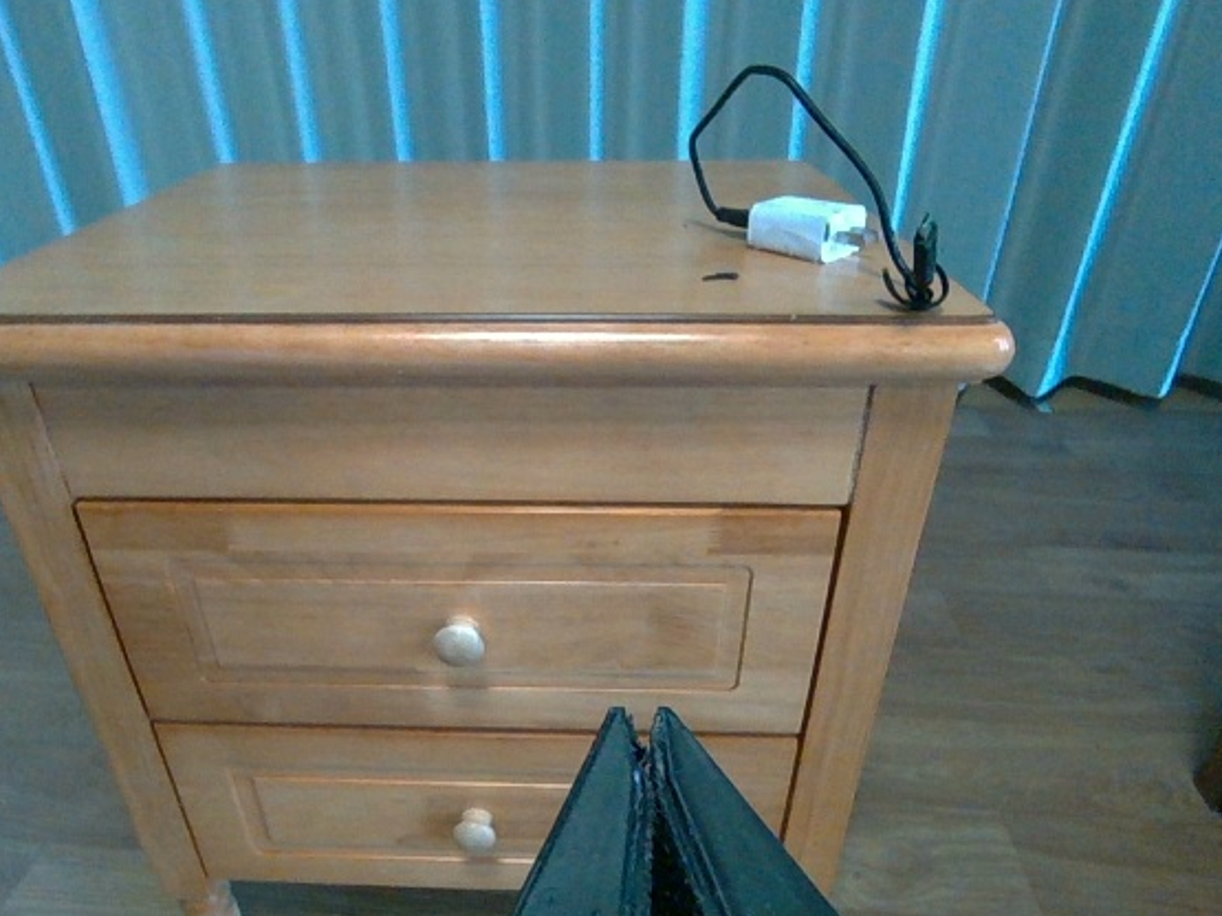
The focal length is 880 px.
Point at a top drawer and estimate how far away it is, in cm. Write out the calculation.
Position in the image: (142, 443)
Endpoints: (53, 442), (857, 446)
Size in the image = √((857 - 53)² + (446 - 442)²) = 804 px
Real size ≈ 36.7 cm
Distance from the camera = focal length × real size / size in the image = 880 × 36.7 / 804 = 40.2 cm
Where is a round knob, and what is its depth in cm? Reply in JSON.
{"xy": [461, 644], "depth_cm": 43.5}
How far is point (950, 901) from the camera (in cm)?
67.6
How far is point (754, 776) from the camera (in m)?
0.504
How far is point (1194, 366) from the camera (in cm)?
140.4
